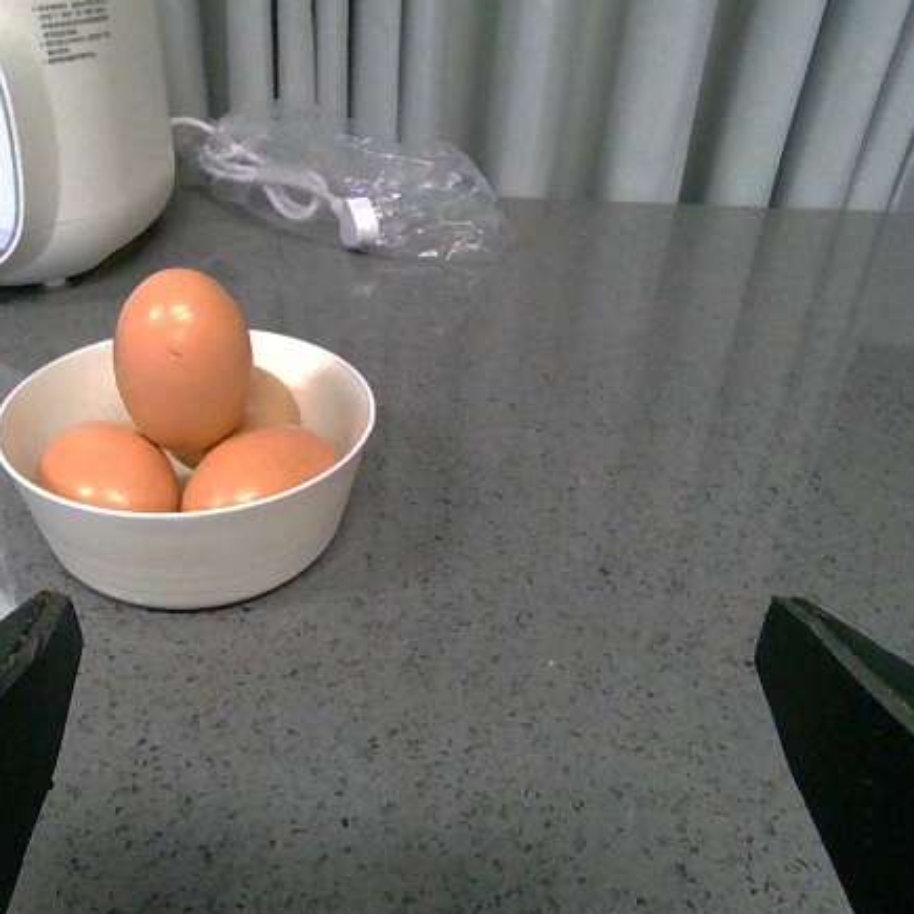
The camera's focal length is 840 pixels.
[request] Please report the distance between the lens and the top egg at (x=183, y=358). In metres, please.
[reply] 0.243 metres
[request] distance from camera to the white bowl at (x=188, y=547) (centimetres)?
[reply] 22.6 centimetres
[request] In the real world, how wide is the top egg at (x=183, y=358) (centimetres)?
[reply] 4.3 centimetres
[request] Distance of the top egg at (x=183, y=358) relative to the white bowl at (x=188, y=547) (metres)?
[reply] 0.056 metres
